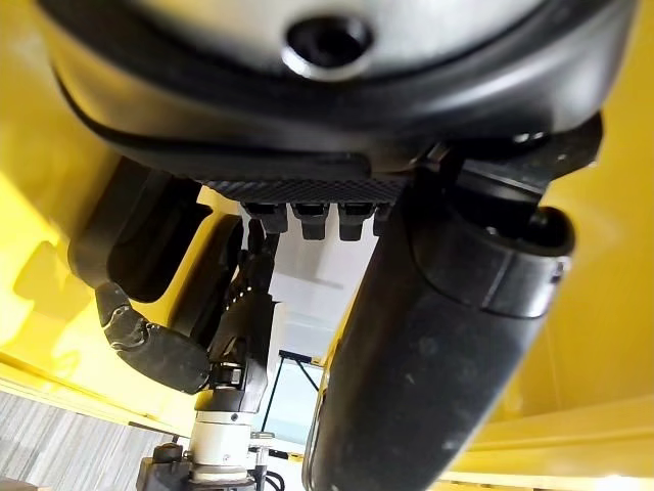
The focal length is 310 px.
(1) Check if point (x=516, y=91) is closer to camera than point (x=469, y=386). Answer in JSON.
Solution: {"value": true}
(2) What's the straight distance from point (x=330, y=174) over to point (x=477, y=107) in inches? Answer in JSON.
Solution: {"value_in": 1.3}
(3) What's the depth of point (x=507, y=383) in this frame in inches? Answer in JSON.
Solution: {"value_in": 2.7}
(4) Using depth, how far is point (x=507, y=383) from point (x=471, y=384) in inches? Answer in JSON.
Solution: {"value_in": 0.3}
